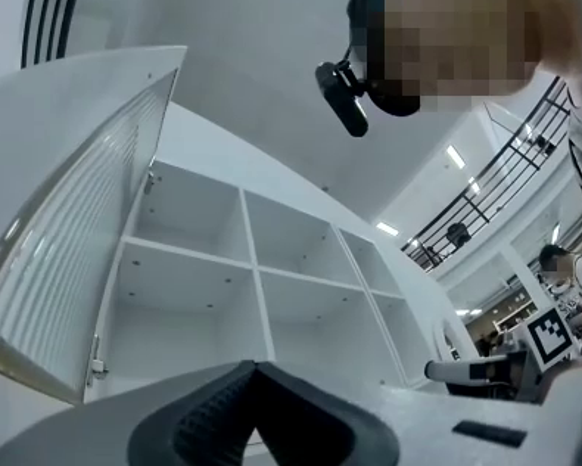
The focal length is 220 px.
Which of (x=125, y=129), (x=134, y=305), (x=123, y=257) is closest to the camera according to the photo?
(x=125, y=129)

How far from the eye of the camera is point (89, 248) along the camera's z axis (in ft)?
0.513

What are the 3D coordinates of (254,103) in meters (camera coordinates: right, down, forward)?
(-0.654, -2.551, 4.062)

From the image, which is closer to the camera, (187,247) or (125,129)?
(125,129)

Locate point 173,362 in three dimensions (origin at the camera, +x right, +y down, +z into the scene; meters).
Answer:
(-0.272, 0.304, 0.423)

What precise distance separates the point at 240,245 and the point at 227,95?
14.275ft

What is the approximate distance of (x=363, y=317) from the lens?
0.660 meters

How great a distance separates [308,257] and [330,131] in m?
4.564

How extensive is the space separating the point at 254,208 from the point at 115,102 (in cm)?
61.1

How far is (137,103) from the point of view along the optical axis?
0.657 ft

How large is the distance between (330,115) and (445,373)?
201.11 inches

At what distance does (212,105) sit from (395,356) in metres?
4.722

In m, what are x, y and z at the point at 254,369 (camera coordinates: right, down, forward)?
(-0.016, 0.065, 0.094)

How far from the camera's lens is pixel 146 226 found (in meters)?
0.643

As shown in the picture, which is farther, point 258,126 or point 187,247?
point 258,126

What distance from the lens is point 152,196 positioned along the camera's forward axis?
605 mm

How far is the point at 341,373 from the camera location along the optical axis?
652 mm

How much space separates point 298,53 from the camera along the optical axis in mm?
3562

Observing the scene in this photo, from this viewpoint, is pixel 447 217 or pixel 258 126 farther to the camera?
pixel 447 217

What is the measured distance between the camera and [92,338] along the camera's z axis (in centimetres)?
18.2

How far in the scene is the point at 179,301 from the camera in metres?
0.490

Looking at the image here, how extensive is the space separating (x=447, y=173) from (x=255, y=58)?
16.389 ft

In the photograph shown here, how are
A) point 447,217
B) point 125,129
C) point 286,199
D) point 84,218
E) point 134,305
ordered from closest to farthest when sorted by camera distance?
point 84,218
point 125,129
point 134,305
point 286,199
point 447,217
